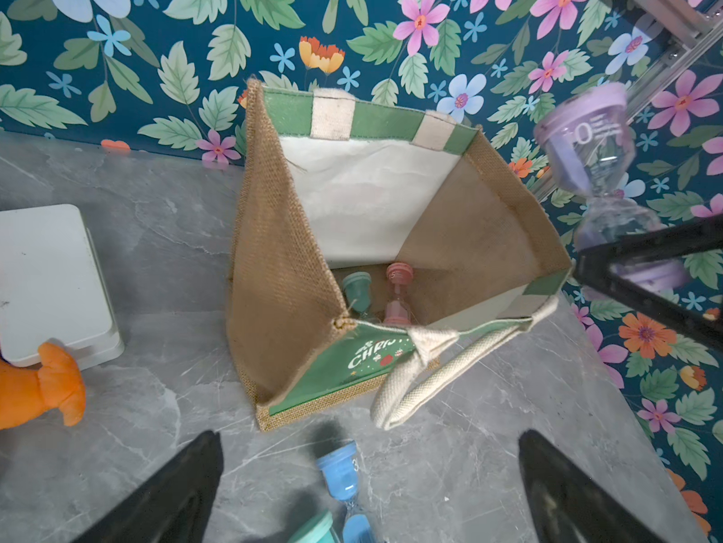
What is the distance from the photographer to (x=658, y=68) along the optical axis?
21.01 inches

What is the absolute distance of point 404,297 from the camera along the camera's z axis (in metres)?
0.47

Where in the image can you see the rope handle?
[467, 364]

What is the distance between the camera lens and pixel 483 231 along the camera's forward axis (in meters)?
0.34

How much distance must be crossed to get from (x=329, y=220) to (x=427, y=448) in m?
0.29

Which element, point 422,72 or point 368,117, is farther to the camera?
point 422,72

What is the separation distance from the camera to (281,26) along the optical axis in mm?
376

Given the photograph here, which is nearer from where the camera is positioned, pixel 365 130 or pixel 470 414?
pixel 365 130

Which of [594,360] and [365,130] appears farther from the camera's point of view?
[594,360]

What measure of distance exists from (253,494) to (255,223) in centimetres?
24.3

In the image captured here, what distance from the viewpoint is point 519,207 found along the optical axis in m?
0.30

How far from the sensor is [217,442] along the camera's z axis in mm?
91

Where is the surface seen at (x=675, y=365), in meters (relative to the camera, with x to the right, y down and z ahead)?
(0.595, 0.166, 0.542)

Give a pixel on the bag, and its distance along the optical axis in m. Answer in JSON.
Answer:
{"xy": [285, 244], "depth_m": 0.174}

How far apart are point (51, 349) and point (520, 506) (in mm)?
513

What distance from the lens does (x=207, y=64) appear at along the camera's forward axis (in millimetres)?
390

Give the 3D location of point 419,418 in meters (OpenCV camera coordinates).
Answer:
(0.074, 0.177, 0.385)

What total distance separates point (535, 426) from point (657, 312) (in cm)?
41.2

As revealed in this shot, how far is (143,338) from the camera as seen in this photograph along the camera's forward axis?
32.1 centimetres
